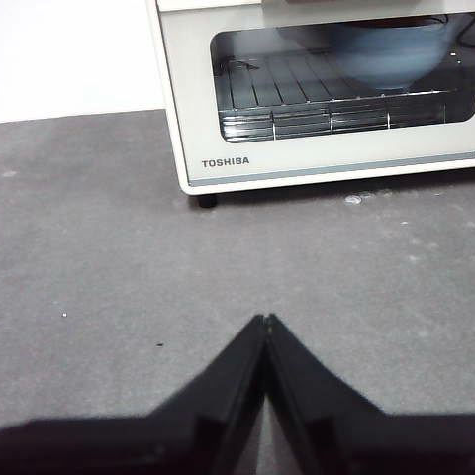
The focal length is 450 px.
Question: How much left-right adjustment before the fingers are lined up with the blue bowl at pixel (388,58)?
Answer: Roughly 9.7 cm to the right for the blue bowl.

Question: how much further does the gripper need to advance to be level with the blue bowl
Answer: Around 28.1 cm forward.

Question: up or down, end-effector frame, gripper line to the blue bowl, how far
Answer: Jog 7.9 cm up.

